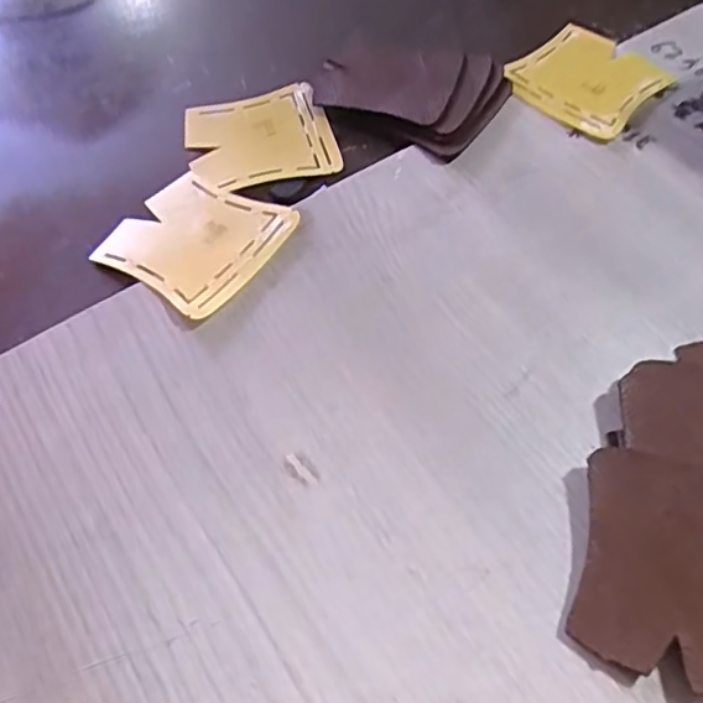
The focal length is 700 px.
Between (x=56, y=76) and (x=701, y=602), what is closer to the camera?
(x=701, y=602)

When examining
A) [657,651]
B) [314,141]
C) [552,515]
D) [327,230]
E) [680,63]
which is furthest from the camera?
[680,63]

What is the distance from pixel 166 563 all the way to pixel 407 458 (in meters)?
0.103

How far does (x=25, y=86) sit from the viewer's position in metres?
0.437

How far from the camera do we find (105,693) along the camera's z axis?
0.238m

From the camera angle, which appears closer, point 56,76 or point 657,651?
point 657,651

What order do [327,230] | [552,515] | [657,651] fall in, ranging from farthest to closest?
[327,230]
[552,515]
[657,651]

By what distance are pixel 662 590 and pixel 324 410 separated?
145mm

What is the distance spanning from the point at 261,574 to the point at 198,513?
3.6 centimetres

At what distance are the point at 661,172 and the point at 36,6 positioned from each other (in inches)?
16.39

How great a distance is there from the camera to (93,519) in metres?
0.273

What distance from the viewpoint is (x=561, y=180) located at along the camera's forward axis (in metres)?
0.372

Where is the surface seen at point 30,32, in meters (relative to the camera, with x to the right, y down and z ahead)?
(-0.211, -0.210, 0.461)

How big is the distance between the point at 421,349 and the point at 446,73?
18.7 cm

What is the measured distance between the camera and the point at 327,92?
40.4 cm

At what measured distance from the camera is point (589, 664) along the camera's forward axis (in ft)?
0.802

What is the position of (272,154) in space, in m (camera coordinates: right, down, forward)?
(-0.043, -0.107, 0.381)

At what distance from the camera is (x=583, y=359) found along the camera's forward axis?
31.2cm

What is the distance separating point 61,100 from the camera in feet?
1.371

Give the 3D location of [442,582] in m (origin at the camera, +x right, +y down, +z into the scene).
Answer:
(0.034, 0.086, 0.262)

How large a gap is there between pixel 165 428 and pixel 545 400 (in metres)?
0.161

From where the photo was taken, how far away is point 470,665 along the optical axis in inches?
9.70
